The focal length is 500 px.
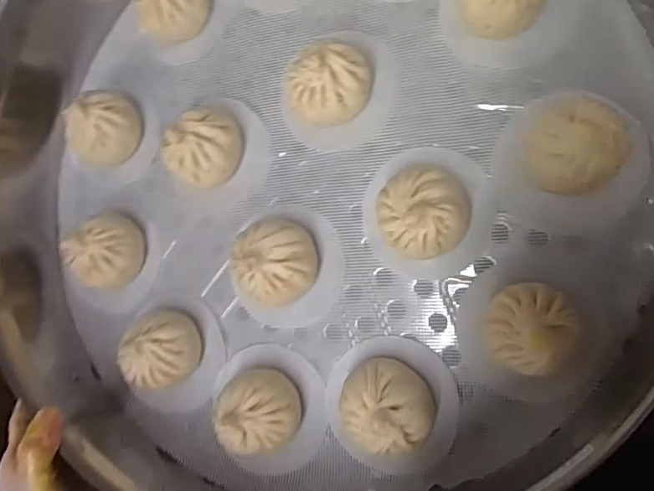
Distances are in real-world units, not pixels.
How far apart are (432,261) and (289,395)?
0.481 ft

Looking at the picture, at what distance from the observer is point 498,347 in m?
0.316

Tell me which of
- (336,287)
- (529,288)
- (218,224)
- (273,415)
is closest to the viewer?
(529,288)

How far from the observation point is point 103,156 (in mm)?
441

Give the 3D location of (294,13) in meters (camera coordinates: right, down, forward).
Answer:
(-0.028, -0.197, 0.428)

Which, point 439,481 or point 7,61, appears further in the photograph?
point 7,61

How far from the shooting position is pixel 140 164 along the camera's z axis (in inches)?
18.16

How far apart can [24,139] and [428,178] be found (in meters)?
0.386

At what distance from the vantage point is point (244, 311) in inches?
16.51

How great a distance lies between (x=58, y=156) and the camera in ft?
1.595

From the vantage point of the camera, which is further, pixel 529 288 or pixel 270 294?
pixel 270 294

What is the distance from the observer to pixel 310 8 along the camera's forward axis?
0.424m

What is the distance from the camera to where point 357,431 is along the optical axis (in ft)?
1.112

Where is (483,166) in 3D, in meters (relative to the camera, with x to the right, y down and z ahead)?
(0.113, -0.057, 0.364)

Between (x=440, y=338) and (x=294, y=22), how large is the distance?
287 mm

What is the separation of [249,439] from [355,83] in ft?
0.881

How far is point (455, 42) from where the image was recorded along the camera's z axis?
382 millimetres

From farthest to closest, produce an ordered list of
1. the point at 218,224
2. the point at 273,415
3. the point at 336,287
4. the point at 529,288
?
the point at 218,224 > the point at 336,287 > the point at 273,415 > the point at 529,288

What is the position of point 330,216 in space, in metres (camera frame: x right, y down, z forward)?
(0.003, -0.023, 0.400)

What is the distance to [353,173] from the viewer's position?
403mm

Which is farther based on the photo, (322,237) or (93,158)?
(93,158)

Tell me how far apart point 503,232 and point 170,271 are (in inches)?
10.92

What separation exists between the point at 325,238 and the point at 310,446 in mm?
160
